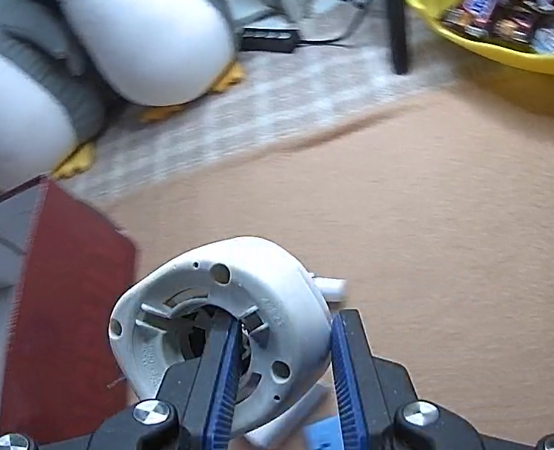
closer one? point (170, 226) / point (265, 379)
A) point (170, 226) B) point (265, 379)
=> B
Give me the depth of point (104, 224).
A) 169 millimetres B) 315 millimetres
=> B
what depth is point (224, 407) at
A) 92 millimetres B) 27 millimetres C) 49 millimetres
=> A
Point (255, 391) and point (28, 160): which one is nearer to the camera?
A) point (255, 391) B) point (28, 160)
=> A
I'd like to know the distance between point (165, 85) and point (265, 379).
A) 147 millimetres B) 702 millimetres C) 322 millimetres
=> C
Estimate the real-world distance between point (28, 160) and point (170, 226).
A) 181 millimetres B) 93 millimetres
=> A
